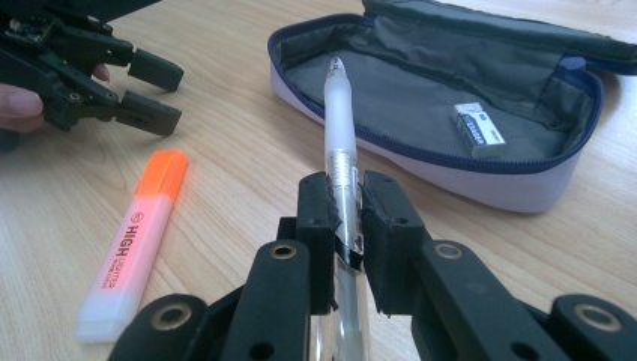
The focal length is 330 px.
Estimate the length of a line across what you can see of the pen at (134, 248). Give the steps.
True size ≈ 2.4 cm
Edge pixels: (114, 239), (154, 257)
Apparent size = √((154 − 114)² + (257 − 239)²) = 44 px
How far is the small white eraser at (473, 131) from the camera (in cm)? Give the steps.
True size ≈ 2.1 cm
Edge pixels: (462, 137), (492, 123)
Apparent size = √((492 − 462)² + (137 − 123)²) = 33 px
Distance = focal length × true size / apparent size = 330 × 2.1 / 33 = 21.0 cm
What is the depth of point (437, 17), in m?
0.259
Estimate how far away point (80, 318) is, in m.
0.153
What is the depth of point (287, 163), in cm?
22.6
